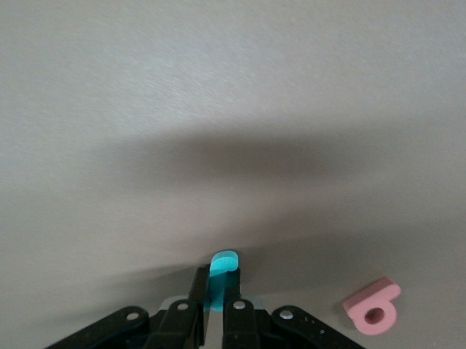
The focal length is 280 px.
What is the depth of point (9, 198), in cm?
15.0
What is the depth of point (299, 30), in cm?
13.6
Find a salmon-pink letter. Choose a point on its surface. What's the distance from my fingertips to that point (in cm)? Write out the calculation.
Where the fingertips would meet: at (217, 284), depth ≈ 16.4 cm
Salmon-pink letter: at (373, 312), depth ≈ 16.8 cm
Ahead = object depth − fingertip depth = 16.8 − 16.4 = 0.4 cm
Right of the fingertips ≈ 9.3 cm
Down from the fingertips ≈ 1.9 cm
Distance = √(ahead² + right² + down²) = √(0.4² + 9.3² + 1.9²) = 9.5 cm
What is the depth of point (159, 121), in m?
0.14
